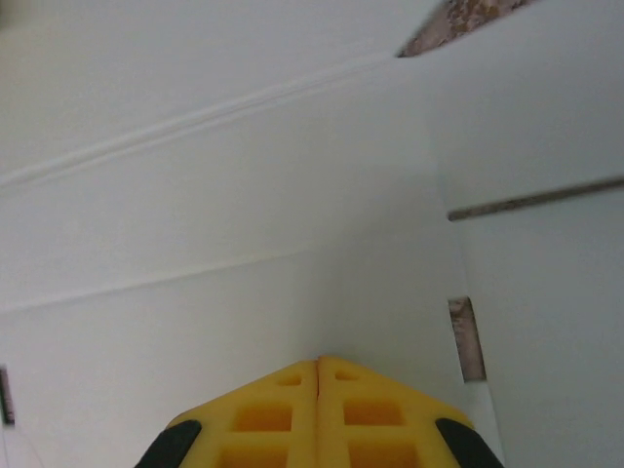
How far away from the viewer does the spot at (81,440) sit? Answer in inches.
4.7
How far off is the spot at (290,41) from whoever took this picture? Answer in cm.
9.7
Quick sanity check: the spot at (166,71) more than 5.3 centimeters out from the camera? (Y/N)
Y
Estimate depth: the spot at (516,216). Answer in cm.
8.2
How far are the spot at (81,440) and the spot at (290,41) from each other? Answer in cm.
13.4
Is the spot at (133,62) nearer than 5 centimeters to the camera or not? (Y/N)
N
